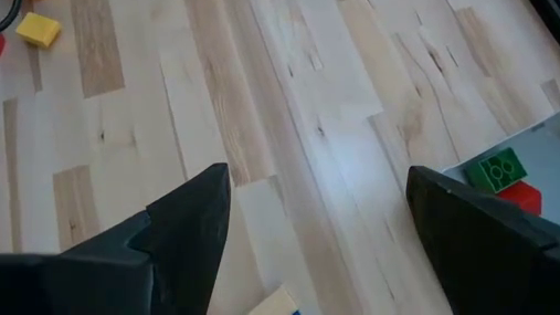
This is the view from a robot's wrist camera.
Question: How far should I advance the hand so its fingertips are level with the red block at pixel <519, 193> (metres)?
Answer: 0.198 m

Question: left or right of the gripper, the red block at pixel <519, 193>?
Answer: right

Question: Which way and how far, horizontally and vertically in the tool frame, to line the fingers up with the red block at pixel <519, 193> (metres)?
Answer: right 0.210 m; down 0.131 m

